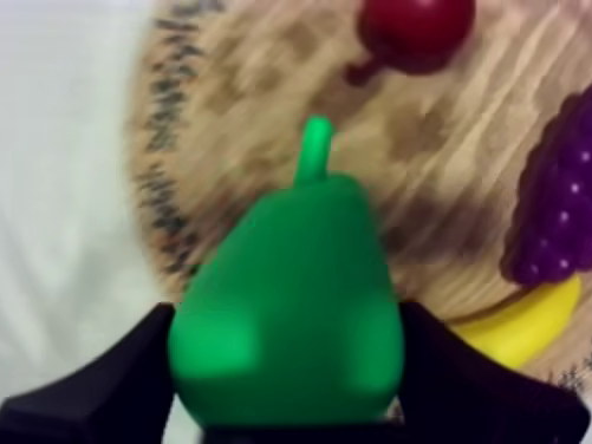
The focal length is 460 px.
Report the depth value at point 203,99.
23.0 cm

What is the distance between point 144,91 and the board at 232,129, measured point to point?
5.4 cm

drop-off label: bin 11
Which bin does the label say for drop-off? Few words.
Bin 11

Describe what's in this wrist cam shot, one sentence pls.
A gripper's dark fingers are around a green toy pear, above a round wood-patterned surface with a red fruit, purple grapes and a yellow banana on a white cloth.

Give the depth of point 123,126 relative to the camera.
23.7 cm

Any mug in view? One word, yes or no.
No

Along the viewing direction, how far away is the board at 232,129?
23.2 cm

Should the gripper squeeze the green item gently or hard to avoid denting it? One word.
Gently

